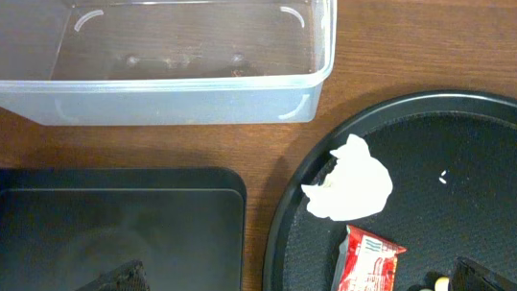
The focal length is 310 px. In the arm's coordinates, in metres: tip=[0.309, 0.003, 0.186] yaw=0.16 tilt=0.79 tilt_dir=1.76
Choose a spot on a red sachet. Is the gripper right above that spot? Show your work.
Red sachet: at (363, 283)
Spot straight below the gripper: (304, 276)
Error right in the picture ~ 0.050 m
Error up in the picture ~ -0.005 m
Picture right, in the arm's axes = (cos(yaw), sin(yaw)) = (cos(0.16), sin(0.16)) = (0.987, 0.159)
Picture up, in the arm's axes = (-sin(yaw), cos(yaw)) = (-0.159, 0.987)
Move = error right * picture right + error up * picture up = 0.050 * (0.987, 0.159) + (-0.005) * (-0.159, 0.987) = (0.050, 0.003) m
New position = tip + move = (0.309, 0.003) + (0.050, 0.003) = (0.359, 0.006) m
Distance to move = sqrt(0.050**2 + 0.003**2) = 0.050 m
Lined up (within 0.02 m)? 0.050 >= 0.02, so no
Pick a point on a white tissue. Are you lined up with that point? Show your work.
White tissue: at (350, 197)
Spot straight below the gripper: (304, 276)
Error right in the picture ~ 0.038 m
Error up in the picture ~ 0.063 m
Picture right, in the arm's axes = (cos(yaw), sin(yaw)) = (cos(0.16), sin(0.16)) = (0.987, 0.159)
Picture up, in the arm's axes = (-sin(yaw), cos(yaw)) = (-0.159, 0.987)
Move = error right * picture right + error up * picture up = 0.038 * (0.987, 0.159) + 0.063 * (-0.159, 0.987) = (0.027, 0.068) m
New position = tip + move = (0.309, 0.003) + (0.027, 0.068) = (0.336, 0.071) m
Distance to move = sqrt(0.027**2 + 0.068**2) = 0.073 m
Lined up (within 0.02 m)? 0.073 >= 0.02, so no
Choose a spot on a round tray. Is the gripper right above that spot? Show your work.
Round tray: at (514, 214)
Spot straight below the gripper: (304, 276)
Error right in the picture ~ 0.199 m
Error up in the picture ~ 0.057 m
Picture right, in the arm's axes = (cos(yaw), sin(yaw)) = (cos(0.16), sin(0.16)) = (0.987, 0.159)
Picture up, in the arm's axes = (-sin(yaw), cos(yaw)) = (-0.159, 0.987)
Move = error right * picture right + error up * picture up = 0.199 * (0.987, 0.159) + 0.057 * (-0.159, 0.987) = (0.187, 0.088) m
New position = tip + move = (0.309, 0.003) + (0.187, 0.088) = (0.496, 0.091) m
Distance to move = sqrt(0.187**2 + 0.088**2) = 0.207 m
Lined up (within 0.02 m)? 0.207 >= 0.02, so no
